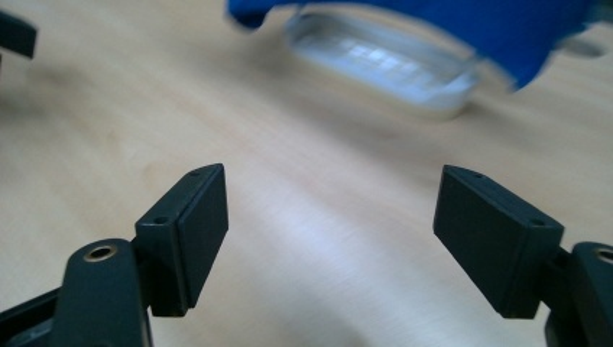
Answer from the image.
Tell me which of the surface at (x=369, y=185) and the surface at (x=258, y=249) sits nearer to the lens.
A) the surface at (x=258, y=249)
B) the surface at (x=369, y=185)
A
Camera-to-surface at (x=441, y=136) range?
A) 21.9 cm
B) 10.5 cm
A
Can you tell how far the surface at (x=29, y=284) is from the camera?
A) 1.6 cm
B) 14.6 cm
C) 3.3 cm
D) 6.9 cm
B
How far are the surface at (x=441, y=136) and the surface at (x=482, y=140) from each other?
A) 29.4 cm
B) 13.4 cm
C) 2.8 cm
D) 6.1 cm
C
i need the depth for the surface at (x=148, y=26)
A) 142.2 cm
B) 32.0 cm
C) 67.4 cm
B
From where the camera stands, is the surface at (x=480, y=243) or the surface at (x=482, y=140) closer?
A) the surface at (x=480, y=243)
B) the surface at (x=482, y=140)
A
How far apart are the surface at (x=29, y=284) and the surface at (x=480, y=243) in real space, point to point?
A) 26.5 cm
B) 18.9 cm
B
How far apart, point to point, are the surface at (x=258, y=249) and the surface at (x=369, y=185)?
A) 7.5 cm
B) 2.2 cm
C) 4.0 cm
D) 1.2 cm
A
